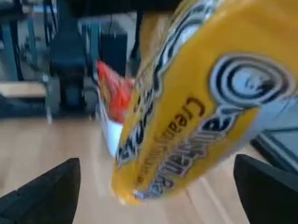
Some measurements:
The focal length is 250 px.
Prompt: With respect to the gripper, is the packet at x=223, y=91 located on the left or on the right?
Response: Right

